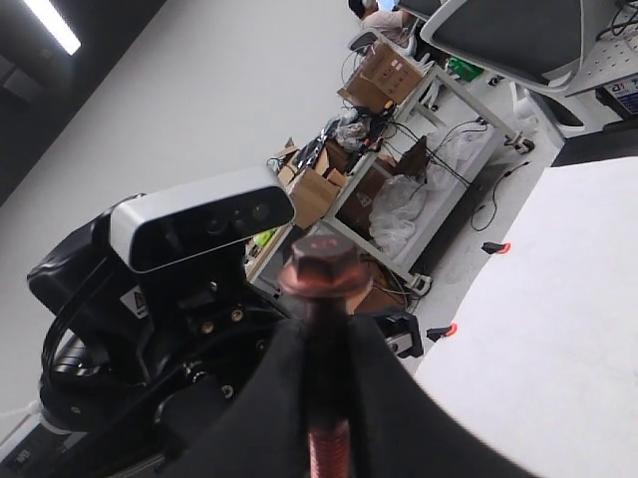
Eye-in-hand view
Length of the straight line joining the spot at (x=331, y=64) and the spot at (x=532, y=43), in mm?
2919 mm.
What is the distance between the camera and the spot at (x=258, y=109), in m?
3.975 m.
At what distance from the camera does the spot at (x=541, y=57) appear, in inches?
50.2 in.
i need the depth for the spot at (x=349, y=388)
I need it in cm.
10.2 cm.
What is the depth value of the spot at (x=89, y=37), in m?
3.807 m.
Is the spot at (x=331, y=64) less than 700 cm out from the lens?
Yes.
